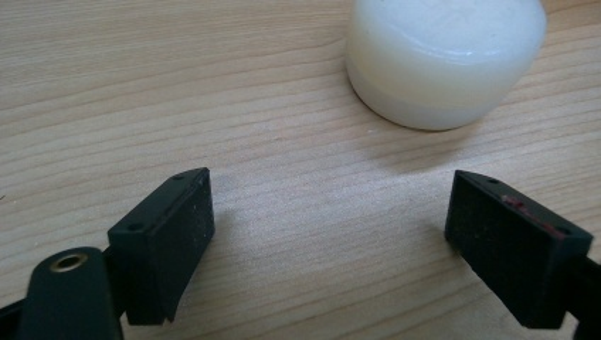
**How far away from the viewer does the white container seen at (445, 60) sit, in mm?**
94 mm

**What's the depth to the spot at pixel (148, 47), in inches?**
5.7 in

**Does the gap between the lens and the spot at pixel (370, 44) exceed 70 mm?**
Yes

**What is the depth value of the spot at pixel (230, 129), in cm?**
12.2 cm

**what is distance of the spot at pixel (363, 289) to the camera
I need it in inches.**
3.7 in

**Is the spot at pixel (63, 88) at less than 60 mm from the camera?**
No

